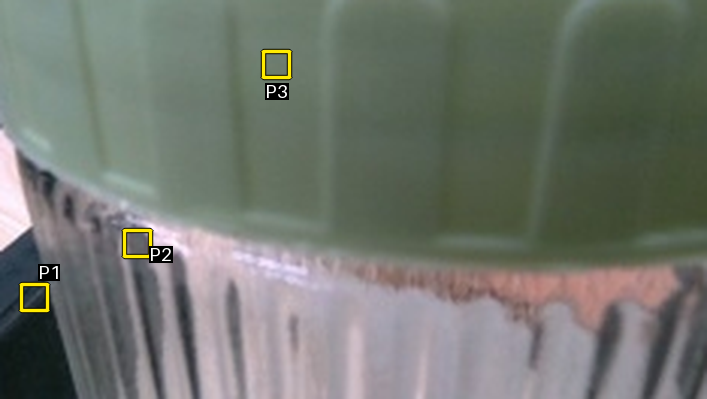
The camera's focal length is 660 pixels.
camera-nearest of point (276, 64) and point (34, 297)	point (276, 64)
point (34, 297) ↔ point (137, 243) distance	0.028 metres
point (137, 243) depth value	0.049 metres
